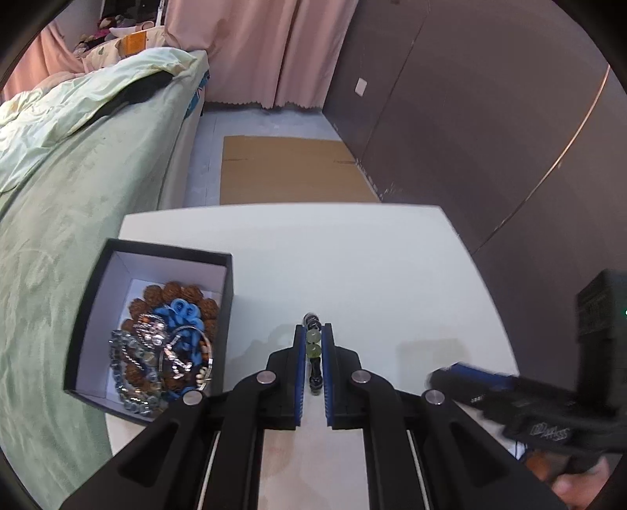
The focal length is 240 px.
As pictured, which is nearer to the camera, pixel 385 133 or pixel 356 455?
pixel 356 455

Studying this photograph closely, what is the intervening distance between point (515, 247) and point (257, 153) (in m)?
1.129

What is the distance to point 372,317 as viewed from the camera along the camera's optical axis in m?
0.221

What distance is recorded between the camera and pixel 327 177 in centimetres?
106.6

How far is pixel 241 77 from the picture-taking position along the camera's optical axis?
1.069 metres

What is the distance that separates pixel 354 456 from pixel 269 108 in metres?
1.711

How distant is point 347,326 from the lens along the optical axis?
0.211 meters

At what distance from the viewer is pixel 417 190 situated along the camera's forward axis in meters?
0.832

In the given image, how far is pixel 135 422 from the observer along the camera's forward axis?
8.8cm

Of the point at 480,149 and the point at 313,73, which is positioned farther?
the point at 313,73

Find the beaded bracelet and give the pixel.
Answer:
(314, 345)

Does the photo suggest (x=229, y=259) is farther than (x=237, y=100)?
No

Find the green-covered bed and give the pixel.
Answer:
(59, 196)

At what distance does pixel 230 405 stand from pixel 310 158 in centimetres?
121.7

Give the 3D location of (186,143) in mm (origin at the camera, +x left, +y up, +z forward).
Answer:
(442, 435, 672)

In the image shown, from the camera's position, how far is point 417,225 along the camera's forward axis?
0.310 metres

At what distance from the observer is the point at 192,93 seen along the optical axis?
2.143 feet

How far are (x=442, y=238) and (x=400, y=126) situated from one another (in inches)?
30.96

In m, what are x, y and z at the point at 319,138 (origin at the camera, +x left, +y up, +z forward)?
(-0.032, 0.766, 1.270)
